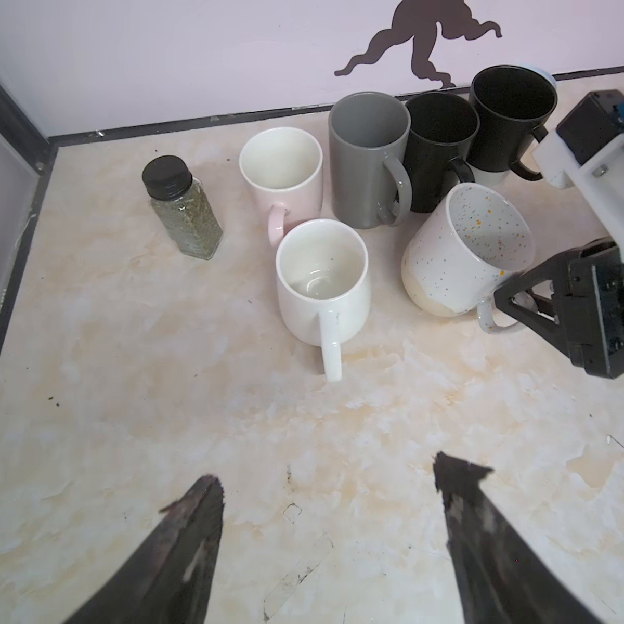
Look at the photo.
**A gripper sweeps horizontally across the image from the left edge to the right edge. Which does it pass first, the white mug at [321, 256] or the speckled mug at [467, 254]?**
The white mug

**In a Cartesian frame with y pointing up over the image, would subtracting the y of the grey mug at [370, 118] from the y of the speckled mug at [467, 254] give a negative or positive number?**
Negative

**Which of the grey mug at [370, 118] or the speckled mug at [467, 254] would come nearer the other if slid leftward in the camera's view?**
The speckled mug

